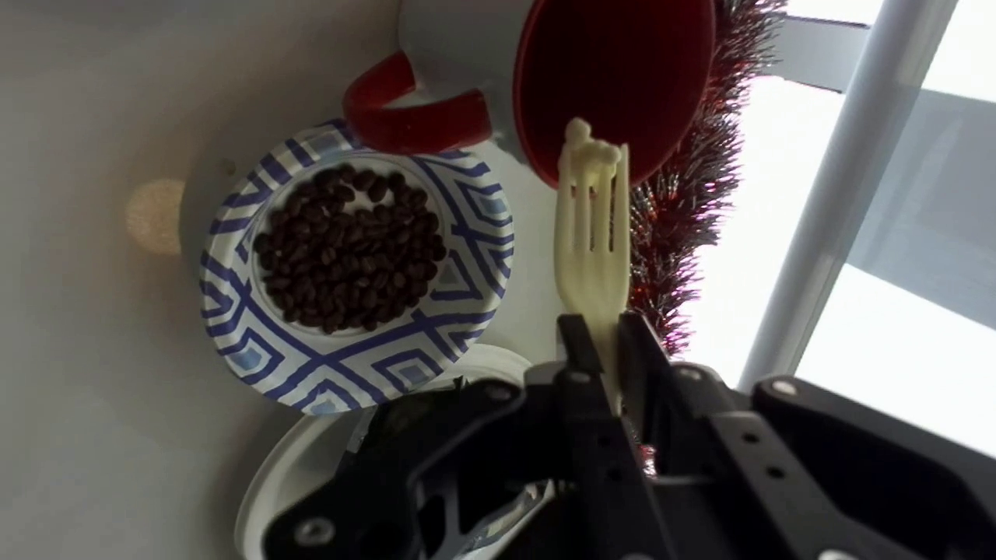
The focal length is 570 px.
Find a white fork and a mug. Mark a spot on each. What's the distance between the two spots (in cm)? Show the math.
White fork: pixel (592, 275), depth ≈ 17.1 cm
Mug: pixel (487, 47), depth ≈ 18.1 cm
Difference in the image plane ≈ 7.9 cm
Depth difference = 18.1 - 17.1 = 1.0 cm
Distance = √(difference in the image plane² + depth difference²) = √(7.9² + 1.0²) = 8.0 cm
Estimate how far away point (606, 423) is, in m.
0.102
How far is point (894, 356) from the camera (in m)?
0.416
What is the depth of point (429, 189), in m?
0.289
